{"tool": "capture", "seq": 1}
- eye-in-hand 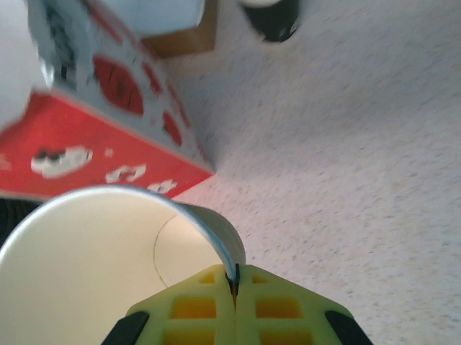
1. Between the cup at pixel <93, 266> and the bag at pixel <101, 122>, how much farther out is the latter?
6.6 centimetres farther.
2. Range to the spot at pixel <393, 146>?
I'd say 33.1 centimetres.
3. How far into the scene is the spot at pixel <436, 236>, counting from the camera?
Looks like 30.4 centimetres.
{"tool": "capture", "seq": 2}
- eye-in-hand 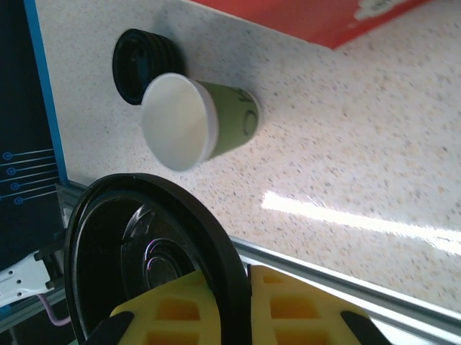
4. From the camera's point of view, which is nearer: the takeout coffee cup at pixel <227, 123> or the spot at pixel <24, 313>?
The takeout coffee cup at pixel <227, 123> is nearer.
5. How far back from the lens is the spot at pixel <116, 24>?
43.6 centimetres or so.
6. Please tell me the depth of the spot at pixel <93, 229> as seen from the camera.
Approximately 11.0 centimetres.
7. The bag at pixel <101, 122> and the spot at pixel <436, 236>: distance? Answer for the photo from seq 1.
roughly 34.7 centimetres
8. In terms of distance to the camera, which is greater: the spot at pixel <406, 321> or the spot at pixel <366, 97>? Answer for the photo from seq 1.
Looks like the spot at pixel <366, 97>.
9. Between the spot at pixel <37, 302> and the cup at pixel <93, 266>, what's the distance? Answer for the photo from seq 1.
It comes to 2.4 centimetres.
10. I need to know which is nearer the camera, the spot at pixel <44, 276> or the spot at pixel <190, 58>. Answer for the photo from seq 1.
Going with the spot at pixel <44, 276>.
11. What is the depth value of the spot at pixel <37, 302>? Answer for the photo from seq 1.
I'd estimate 10.5 centimetres.
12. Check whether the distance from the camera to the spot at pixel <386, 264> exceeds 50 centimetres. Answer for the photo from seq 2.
No
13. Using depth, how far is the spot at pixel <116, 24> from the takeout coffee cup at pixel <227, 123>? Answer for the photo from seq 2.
About 31.9 centimetres.
